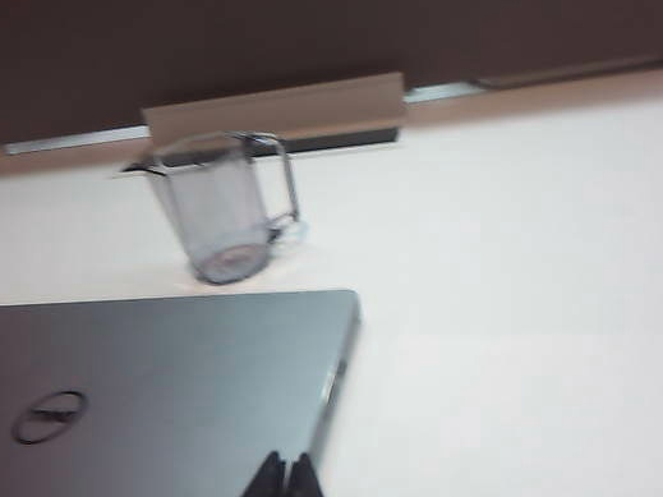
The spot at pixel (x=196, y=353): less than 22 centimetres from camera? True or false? false
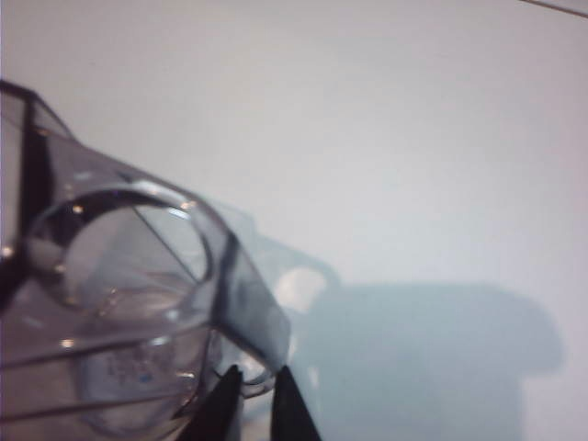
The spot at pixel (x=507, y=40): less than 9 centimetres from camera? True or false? false
